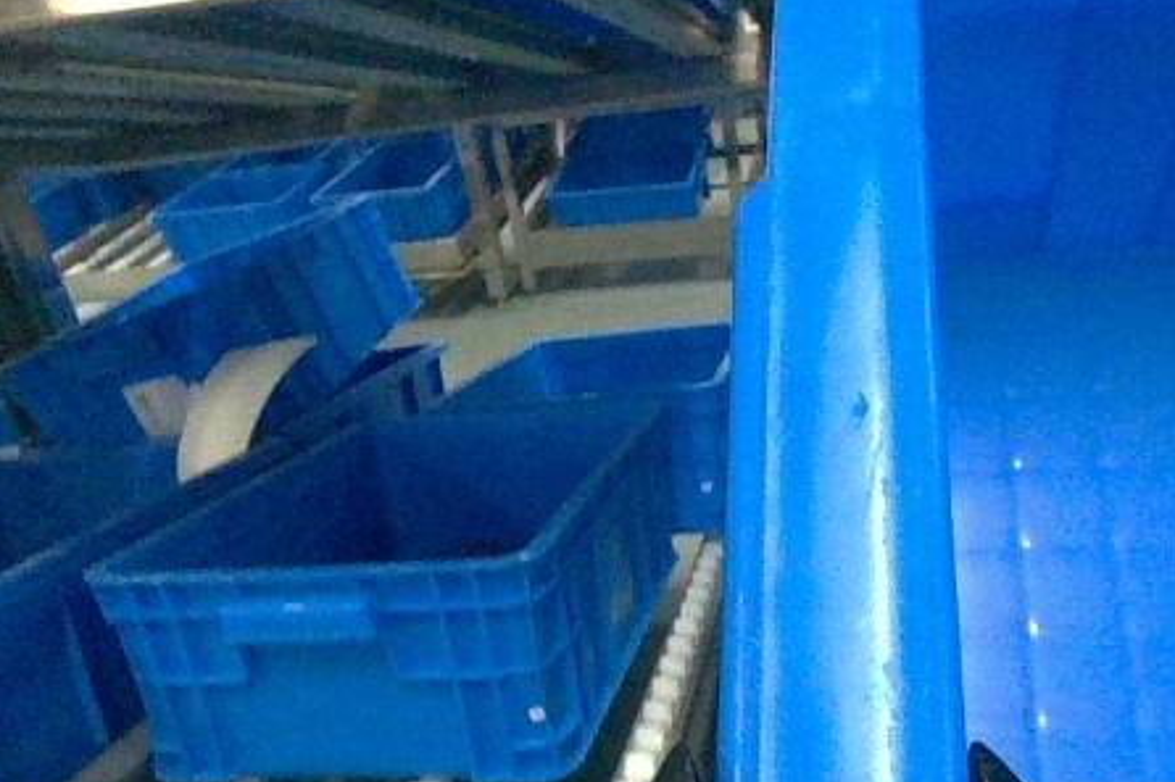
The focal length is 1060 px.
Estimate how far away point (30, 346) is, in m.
1.279
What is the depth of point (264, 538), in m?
0.874
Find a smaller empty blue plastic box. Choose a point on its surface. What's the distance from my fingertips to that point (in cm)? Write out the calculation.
Where the fingertips would meet: pixel (830, 779), depth ≈ 10.0 cm
Smaller empty blue plastic box: pixel (399, 585), depth ≈ 64.9 cm
Forward = object depth - fingertip depth = 64.9 - 10.0 = 54.9 cm
Right of the fingertips ≈ -21.6 cm
Down from the fingertips ≈ 0.6 cm
Distance = sqrt(forward^2 + right^2 + down^2) = sqrt(54.9^2 + (-21.6)^2 + 0.6^2) = 59.0 cm
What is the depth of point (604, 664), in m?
0.793
